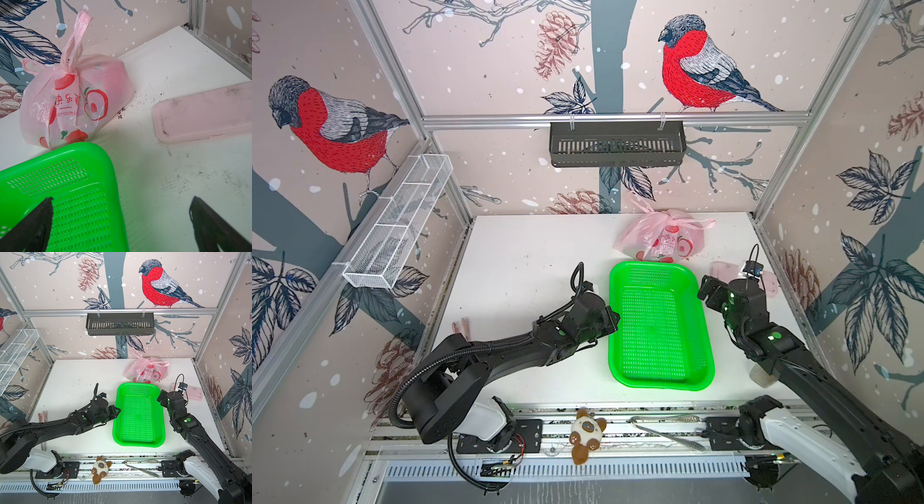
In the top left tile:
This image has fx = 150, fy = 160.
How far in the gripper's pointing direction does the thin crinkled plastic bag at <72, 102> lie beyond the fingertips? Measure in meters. 0.214 meters
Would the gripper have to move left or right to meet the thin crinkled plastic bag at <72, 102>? left
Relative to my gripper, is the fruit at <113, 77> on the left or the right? left
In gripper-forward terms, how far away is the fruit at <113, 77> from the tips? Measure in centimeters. 26.5 centimeters
